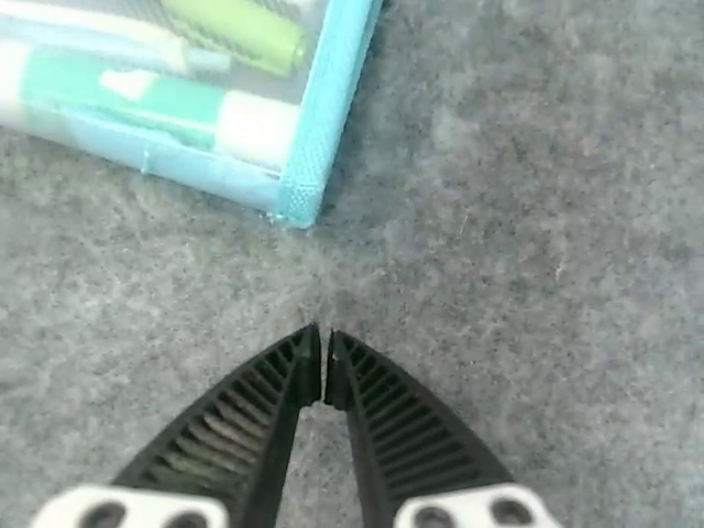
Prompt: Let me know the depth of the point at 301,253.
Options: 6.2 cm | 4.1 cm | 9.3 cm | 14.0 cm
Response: 14.0 cm

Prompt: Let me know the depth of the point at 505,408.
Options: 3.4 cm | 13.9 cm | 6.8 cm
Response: 13.9 cm

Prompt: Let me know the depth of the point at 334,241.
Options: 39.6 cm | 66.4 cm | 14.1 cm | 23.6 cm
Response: 14.1 cm

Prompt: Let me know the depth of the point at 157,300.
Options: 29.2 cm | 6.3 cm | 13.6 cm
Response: 13.6 cm

